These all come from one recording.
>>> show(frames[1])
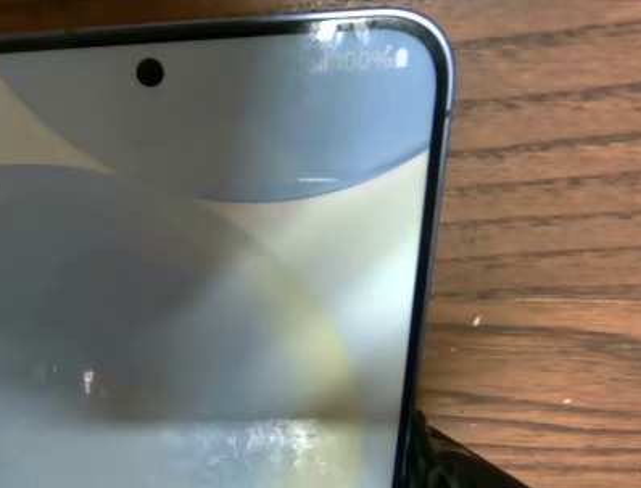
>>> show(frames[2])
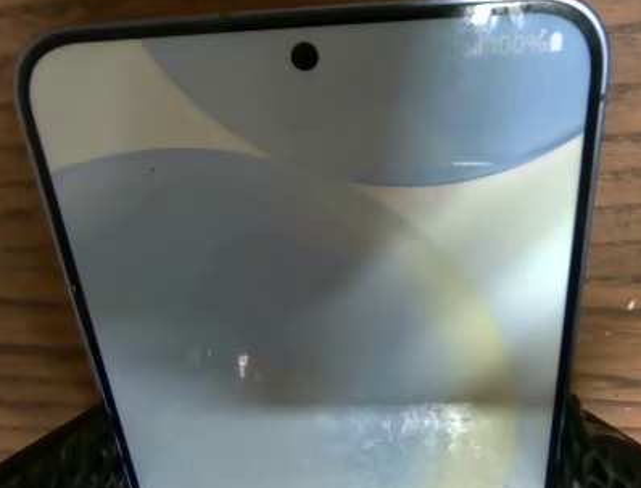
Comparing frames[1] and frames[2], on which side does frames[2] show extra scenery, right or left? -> Left.
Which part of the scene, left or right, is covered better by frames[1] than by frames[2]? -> Right.
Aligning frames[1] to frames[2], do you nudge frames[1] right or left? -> Right.
